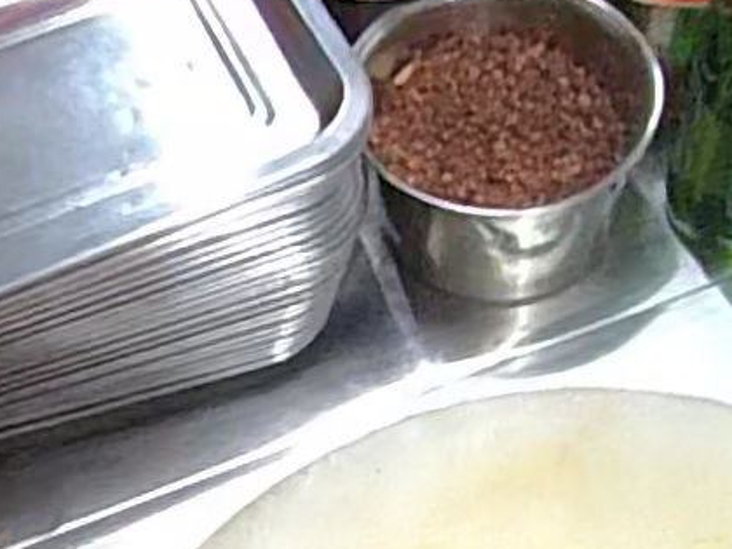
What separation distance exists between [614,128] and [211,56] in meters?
0.21

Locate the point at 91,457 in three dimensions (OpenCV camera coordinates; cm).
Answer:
(-14.5, 9.7, 56.8)

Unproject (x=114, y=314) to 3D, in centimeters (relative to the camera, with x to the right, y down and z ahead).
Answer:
(-11.4, 1.8, 48.7)

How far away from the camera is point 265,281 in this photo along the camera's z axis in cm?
50.3

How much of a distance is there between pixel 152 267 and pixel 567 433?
20.0 centimetres

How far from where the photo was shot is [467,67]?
576 millimetres

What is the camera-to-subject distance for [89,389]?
52.3 centimetres

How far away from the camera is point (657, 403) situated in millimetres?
485

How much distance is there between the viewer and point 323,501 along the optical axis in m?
0.48

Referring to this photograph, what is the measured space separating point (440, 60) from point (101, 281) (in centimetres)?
22.6

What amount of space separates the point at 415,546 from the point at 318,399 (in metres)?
0.13

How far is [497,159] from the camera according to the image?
56.4cm

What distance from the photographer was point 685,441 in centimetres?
47.6

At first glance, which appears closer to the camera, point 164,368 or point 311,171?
point 311,171

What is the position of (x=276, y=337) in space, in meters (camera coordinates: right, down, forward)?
(-0.045, 0.031, 0.536)

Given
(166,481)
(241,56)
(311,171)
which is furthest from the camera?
(166,481)

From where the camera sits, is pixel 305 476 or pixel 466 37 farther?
pixel 466 37

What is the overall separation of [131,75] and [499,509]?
10.61 inches

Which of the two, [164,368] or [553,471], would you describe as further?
[164,368]

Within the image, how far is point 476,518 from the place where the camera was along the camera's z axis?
47.3 centimetres

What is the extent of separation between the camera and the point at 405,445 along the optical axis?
486mm

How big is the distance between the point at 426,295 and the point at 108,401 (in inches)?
6.87

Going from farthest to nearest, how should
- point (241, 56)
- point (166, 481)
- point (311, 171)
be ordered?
point (166, 481)
point (241, 56)
point (311, 171)
